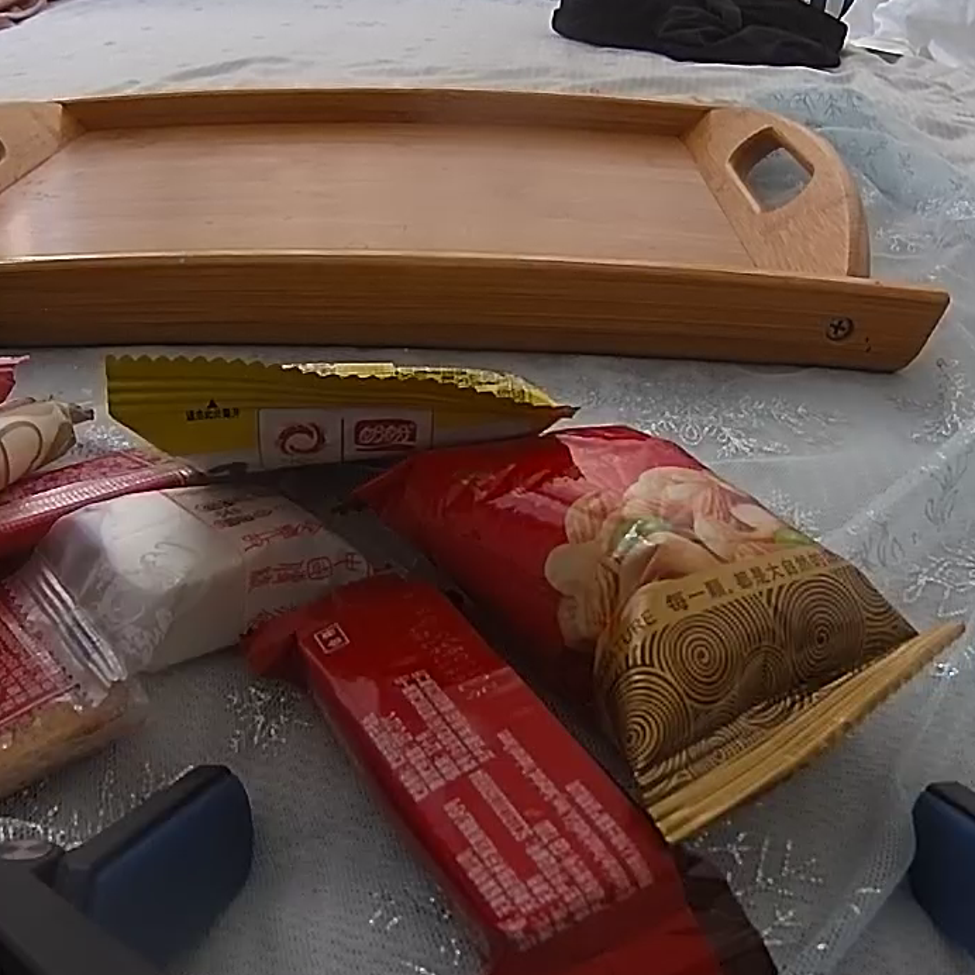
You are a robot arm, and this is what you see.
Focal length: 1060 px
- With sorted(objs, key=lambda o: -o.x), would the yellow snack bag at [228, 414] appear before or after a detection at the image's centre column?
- after
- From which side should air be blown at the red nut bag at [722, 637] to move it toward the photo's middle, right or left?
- right
